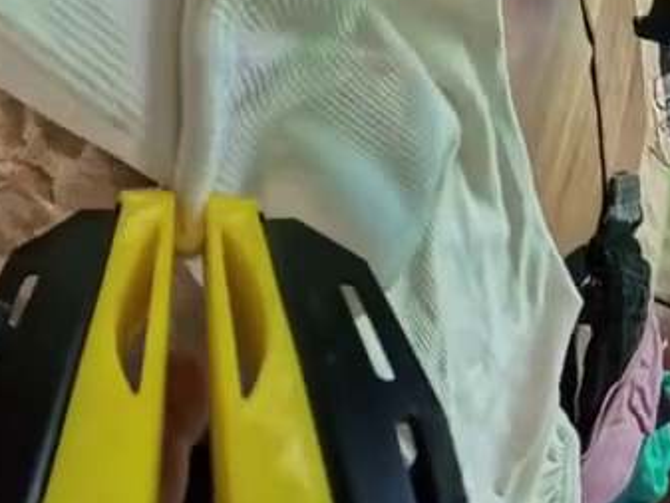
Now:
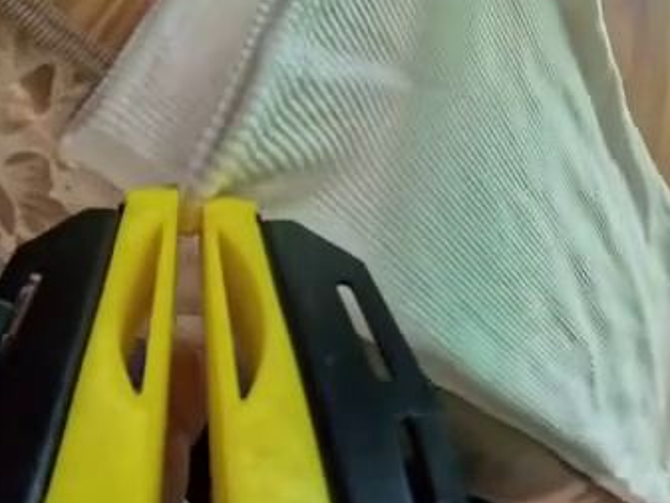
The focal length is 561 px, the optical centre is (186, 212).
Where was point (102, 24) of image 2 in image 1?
out of view
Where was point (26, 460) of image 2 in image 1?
on the gripper
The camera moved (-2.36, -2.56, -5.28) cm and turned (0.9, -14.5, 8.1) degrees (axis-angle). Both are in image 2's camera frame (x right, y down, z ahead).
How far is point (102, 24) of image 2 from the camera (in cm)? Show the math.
In image 1: out of view, so can't triangulate
Depth by eye ≈ 25.0 cm
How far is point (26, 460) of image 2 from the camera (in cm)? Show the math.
In image 1: it moves with the camera, so can't triangulate
Depth by eye ≈ 6.8 cm
